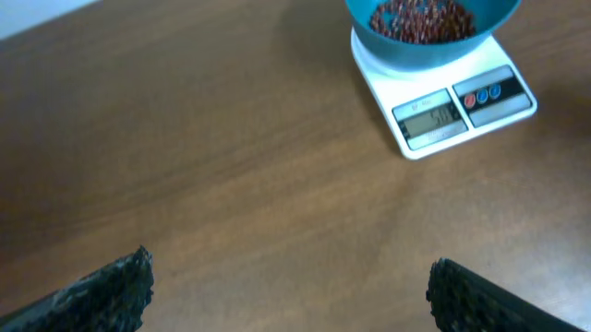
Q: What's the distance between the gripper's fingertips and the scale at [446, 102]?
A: approximately 31.1 centimeters
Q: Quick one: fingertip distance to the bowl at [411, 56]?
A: approximately 26.4 centimeters
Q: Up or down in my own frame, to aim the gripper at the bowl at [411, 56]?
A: up
